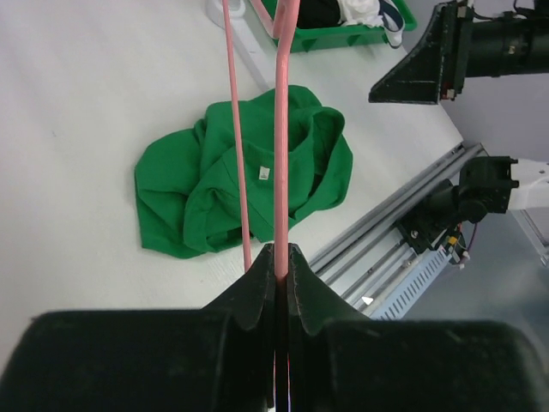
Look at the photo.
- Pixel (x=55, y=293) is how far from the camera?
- 316 mm
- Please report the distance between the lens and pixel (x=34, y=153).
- 345 mm
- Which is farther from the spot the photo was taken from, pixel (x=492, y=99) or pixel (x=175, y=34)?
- Pixel (x=492, y=99)
